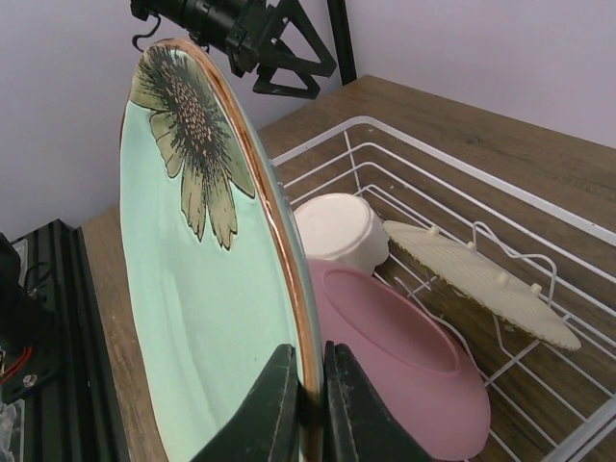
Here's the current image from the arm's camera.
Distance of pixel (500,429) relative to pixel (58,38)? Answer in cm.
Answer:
81.2 cm.
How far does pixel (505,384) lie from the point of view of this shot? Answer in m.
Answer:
0.331 m.
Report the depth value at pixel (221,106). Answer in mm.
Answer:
92 mm.
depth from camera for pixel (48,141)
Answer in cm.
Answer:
68.0 cm.
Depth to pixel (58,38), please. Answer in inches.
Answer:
24.3 in.
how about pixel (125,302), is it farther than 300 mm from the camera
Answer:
Yes.
